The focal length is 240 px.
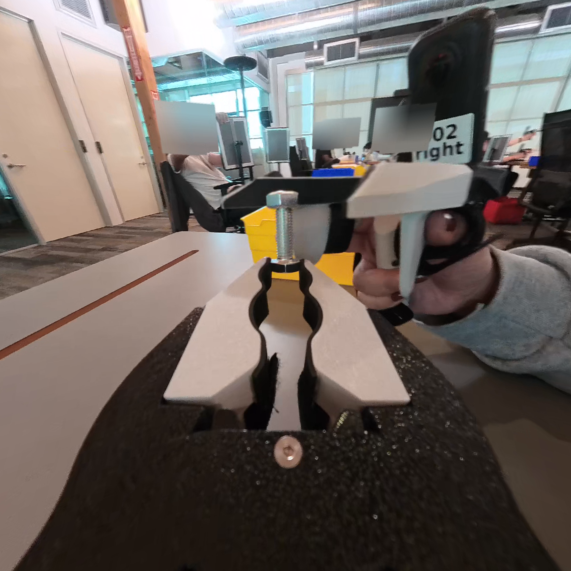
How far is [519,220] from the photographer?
9.982 ft

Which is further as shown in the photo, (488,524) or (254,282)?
(254,282)

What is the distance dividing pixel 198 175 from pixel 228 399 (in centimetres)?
213.2

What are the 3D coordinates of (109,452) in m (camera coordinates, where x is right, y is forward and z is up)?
(-0.038, 0.052, -0.036)

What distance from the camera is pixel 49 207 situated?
313.9cm

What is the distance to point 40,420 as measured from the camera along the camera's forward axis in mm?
193

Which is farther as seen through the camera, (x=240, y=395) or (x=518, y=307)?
(x=518, y=307)

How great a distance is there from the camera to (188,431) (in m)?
0.056

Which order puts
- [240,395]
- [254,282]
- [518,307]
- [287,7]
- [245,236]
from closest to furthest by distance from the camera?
1. [240,395]
2. [254,282]
3. [518,307]
4. [245,236]
5. [287,7]

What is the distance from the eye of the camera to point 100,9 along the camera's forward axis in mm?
3436

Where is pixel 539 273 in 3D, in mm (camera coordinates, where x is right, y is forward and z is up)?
(192, 181, 9)

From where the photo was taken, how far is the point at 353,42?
15.402 ft

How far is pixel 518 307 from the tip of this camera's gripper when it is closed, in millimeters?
184

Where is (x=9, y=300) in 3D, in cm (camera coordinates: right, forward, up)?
(-43.0, 37.3, -2.4)

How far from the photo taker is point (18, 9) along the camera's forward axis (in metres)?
2.662

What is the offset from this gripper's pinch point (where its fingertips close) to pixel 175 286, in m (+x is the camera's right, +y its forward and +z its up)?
(-0.184, 0.251, -0.018)

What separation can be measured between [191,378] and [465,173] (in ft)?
0.394

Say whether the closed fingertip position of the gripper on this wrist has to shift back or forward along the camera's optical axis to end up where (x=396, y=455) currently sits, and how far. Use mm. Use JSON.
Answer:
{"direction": "back", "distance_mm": 102}

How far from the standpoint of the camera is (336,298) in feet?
0.325

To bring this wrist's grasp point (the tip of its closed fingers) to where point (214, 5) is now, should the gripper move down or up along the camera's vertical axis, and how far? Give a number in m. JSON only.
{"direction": "up", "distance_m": 4.151}

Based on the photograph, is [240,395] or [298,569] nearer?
[298,569]

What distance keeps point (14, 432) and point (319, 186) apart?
28.9cm

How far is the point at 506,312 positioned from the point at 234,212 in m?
1.906

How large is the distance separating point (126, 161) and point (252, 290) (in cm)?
528.7

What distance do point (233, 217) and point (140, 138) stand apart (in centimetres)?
387.9

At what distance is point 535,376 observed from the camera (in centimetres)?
21.1

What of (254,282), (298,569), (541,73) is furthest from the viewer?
(541,73)
